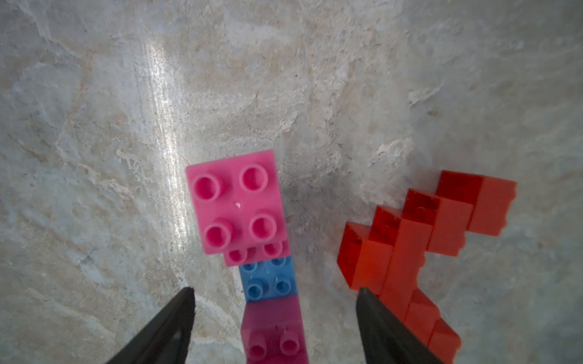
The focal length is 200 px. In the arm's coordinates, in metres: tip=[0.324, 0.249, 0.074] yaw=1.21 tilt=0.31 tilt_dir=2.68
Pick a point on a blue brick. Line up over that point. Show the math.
Blue brick: pixel (268, 278)
Going straight down, the gripper lands at: (280, 272)
Gap right in the picture ≈ -0.007 m
Gap up in the picture ≈ -0.005 m
Picture right, in the arm's axes = (cos(yaw), sin(yaw)) = (cos(1.21), sin(1.21)) = (0.353, 0.936)
Picture up, in the arm's axes = (-sin(yaw), cos(yaw)) = (-0.936, 0.353)
Move = gap right × picture right + gap up × picture up = -0.007 × (0.353, 0.936) + (-0.005) × (-0.936, 0.353) = (0.002, -0.008) m
New position = tip + move = (0.324, 0.249) + (0.002, -0.008) = (0.326, 0.241) m
Length of the move = √(0.002² + (-0.008)²) = 0.008 m
Lined up before the move (within 0.02 m)? 0.008 < 0.02, so yes
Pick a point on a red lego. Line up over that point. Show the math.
Red lego: pixel (489, 192)
Going straight down, the gripper lands at: (280, 272)
Gap right in the picture ≈ 0.121 m
Gap up in the picture ≈ 0.041 m
Picture right, in the arm's axes = (cos(yaw), sin(yaw)) = (cos(1.21), sin(1.21)) = (0.353, 0.936)
Picture up, in the arm's axes = (-sin(yaw), cos(yaw)) = (-0.936, 0.353)
Move = gap right × picture right + gap up × picture up = 0.121 × (0.353, 0.936) + 0.041 × (-0.936, 0.353) = (0.004, 0.128) m
New position = tip + move = (0.324, 0.249) + (0.004, 0.128) = (0.328, 0.377) m
Length of the move = √(0.004² + 0.128²) = 0.128 m
Lined up before the move (within 0.02 m)? 0.128 ≥ 0.02, so no
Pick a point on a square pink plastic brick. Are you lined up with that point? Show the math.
Square pink plastic brick: pixel (233, 186)
Going straight down, the gripper lands at: (280, 272)
Gap right in the picture ≈ -0.018 m
Gap up in the picture ≈ 0.052 m
Picture right, in the arm's axes = (cos(yaw), sin(yaw)) = (cos(1.21), sin(1.21)) = (0.353, 0.936)
Picture up, in the arm's axes = (-sin(yaw), cos(yaw)) = (-0.936, 0.353)
Move = gap right × picture right + gap up × picture up = -0.018 × (0.353, 0.936) + 0.052 × (-0.936, 0.353) = (-0.055, 0.002) m
New position = tip + move = (0.324, 0.249) + (-0.055, 0.002) = (0.269, 0.251) m
Length of the move = √((-0.055)² + 0.002²) = 0.055 m
Lined up (within 0.02 m)? 0.055 ≥ 0.02, so no
